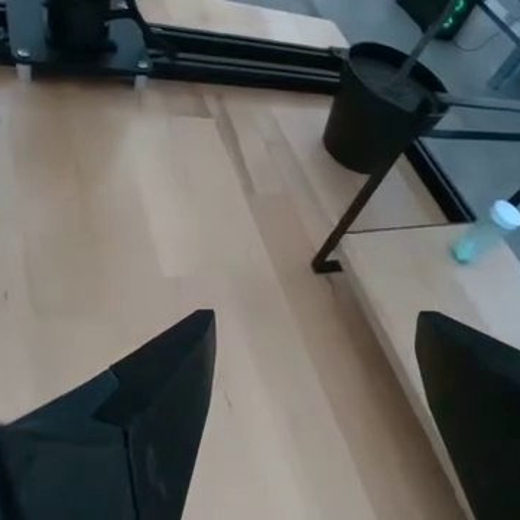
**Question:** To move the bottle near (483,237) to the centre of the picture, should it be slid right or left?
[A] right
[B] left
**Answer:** B

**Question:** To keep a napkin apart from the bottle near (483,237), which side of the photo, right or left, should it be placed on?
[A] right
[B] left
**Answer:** B

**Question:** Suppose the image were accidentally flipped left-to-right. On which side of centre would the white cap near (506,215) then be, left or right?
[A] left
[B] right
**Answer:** A

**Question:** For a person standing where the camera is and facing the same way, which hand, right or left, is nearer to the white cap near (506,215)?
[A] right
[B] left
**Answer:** A

